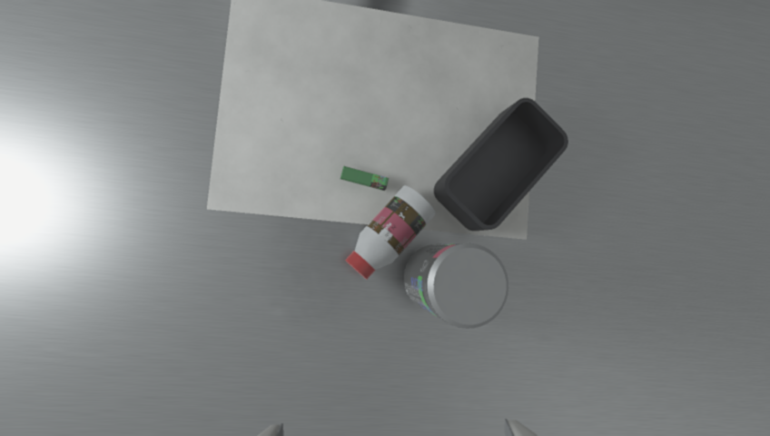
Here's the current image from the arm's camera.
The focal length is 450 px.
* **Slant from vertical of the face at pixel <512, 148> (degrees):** 90
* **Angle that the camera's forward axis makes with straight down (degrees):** 10
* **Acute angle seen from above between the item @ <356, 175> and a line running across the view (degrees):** 14
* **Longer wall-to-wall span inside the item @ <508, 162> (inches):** 5.2
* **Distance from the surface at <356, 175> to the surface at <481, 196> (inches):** 5.7
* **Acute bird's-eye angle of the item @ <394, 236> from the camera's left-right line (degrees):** 47
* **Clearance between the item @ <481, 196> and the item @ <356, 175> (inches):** 2.1
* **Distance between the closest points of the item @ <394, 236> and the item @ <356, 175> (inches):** 0.5
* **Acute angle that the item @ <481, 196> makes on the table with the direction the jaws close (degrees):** 46
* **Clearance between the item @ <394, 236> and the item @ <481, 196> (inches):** 0.8
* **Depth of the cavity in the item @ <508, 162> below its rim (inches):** 1.5
